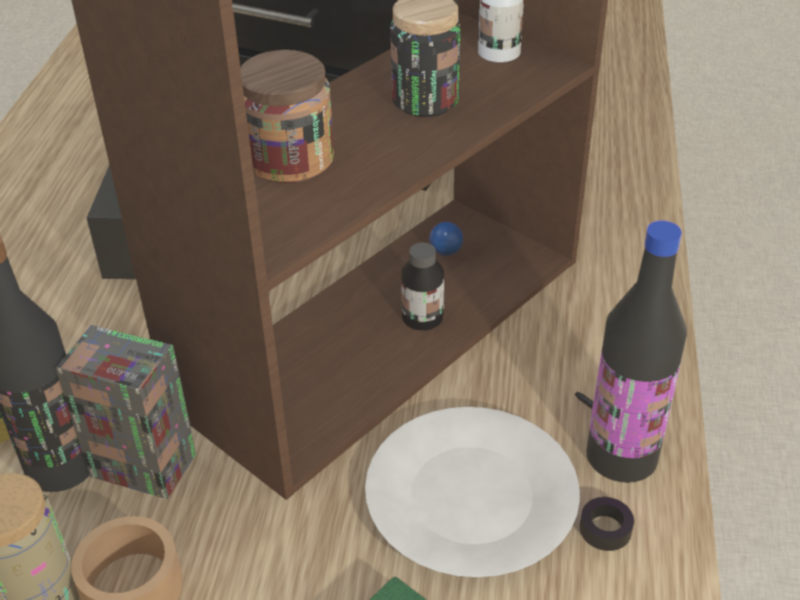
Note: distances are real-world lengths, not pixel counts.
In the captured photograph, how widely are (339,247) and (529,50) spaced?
0.37 meters

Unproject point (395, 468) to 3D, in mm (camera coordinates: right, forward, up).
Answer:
(-5, 1120, -175)

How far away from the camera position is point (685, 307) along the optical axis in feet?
4.32

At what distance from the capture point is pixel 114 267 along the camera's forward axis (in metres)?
1.36

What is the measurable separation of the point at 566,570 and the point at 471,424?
197mm

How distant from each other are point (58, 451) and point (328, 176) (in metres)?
0.39

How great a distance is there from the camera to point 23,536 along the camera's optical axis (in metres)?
0.91

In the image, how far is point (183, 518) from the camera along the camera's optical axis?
1089 millimetres

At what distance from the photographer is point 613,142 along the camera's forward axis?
159.1 cm

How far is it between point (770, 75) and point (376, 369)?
2.32 m

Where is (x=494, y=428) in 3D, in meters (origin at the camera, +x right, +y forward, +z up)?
(0.102, 1.158, -0.138)

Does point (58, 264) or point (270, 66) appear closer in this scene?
point (270, 66)

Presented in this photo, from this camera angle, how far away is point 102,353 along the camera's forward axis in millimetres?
1035

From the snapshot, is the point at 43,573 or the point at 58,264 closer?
the point at 43,573

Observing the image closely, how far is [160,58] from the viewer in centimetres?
83.1

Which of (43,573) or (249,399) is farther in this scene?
(249,399)

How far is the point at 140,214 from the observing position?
99.7cm

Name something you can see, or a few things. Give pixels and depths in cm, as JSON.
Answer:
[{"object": "plate", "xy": [472, 491], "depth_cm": 110.5}]
